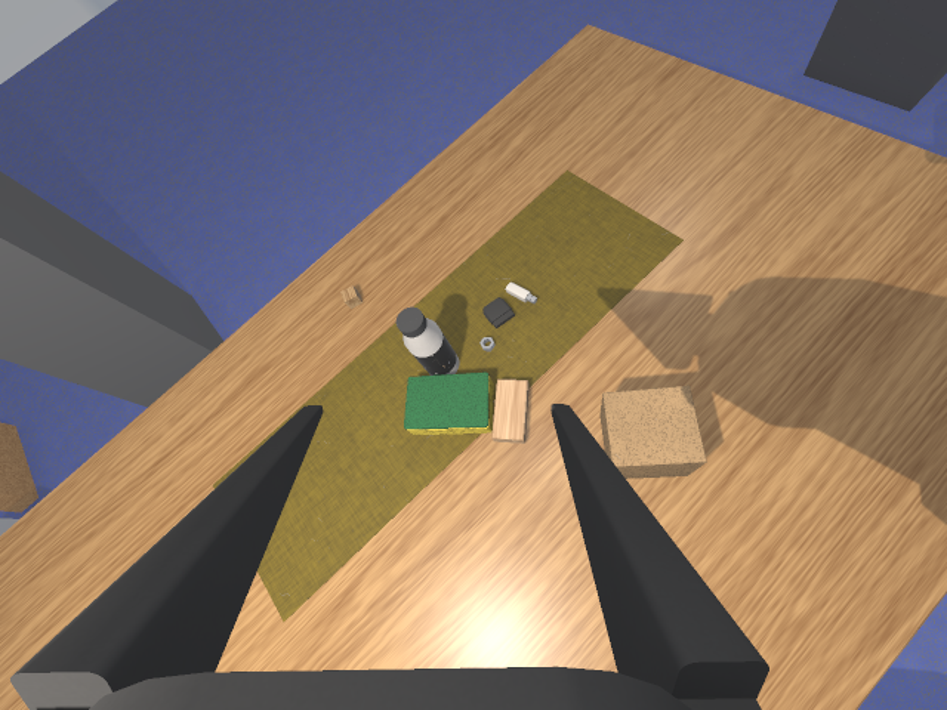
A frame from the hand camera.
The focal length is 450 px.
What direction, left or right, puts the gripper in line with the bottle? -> Left.
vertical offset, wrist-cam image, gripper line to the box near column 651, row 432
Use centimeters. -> Down by 15.1 cm.
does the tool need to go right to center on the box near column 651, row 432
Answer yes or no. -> Yes.
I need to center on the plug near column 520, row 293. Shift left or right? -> Right.
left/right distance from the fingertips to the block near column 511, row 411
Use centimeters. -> Right by 6.2 cm.
